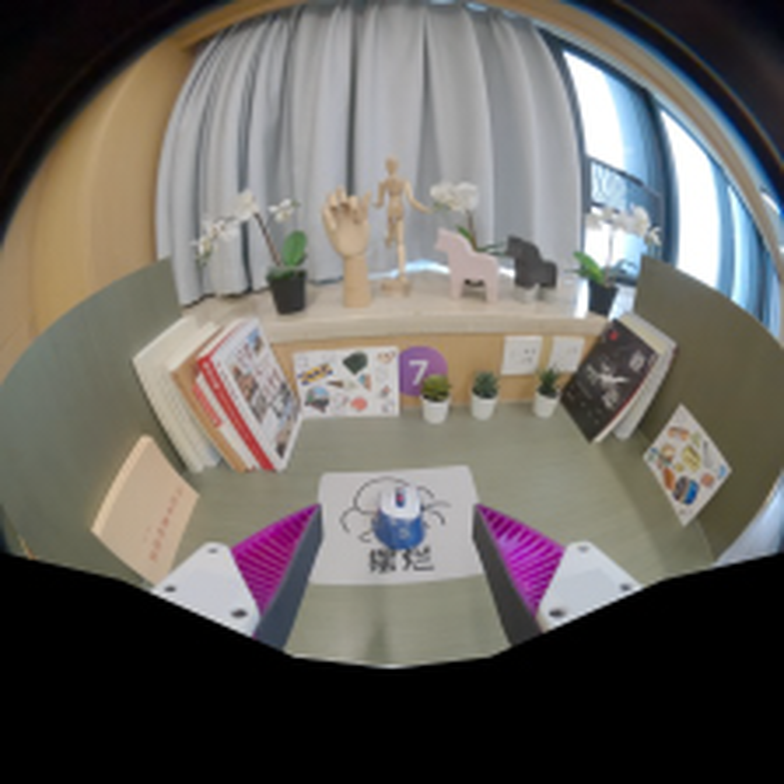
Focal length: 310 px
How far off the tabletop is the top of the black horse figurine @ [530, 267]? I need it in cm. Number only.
35.0

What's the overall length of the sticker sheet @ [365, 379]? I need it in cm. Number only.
21.2

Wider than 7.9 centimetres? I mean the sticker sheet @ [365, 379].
Yes

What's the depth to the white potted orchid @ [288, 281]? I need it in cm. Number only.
56.1

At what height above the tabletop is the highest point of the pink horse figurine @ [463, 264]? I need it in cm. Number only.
35.3

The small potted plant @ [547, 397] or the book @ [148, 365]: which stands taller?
book

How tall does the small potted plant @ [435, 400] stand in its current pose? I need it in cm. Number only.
9.3

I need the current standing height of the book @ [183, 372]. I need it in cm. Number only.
23.3

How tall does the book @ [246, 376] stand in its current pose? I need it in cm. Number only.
23.0

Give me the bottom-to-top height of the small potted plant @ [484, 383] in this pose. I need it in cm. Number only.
9.6

